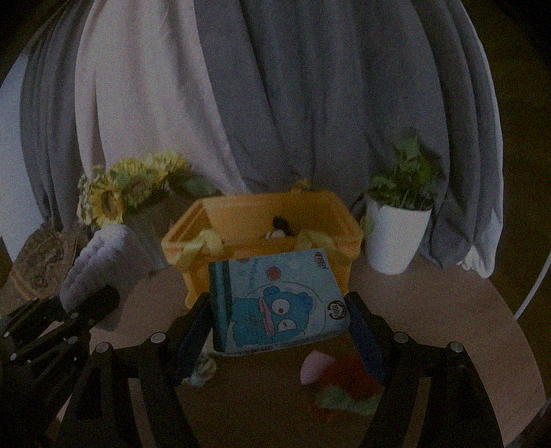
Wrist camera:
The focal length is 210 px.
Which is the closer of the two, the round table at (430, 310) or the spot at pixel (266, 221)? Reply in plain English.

The round table at (430, 310) is closest.

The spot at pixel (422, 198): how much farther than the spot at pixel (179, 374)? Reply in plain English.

27.7cm farther.

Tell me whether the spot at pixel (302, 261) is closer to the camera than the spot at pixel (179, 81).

yes

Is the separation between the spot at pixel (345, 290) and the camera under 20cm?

no

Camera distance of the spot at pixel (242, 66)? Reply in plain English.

It's 32.5cm away.

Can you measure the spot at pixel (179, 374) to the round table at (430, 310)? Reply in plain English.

I'd say 40.7cm.

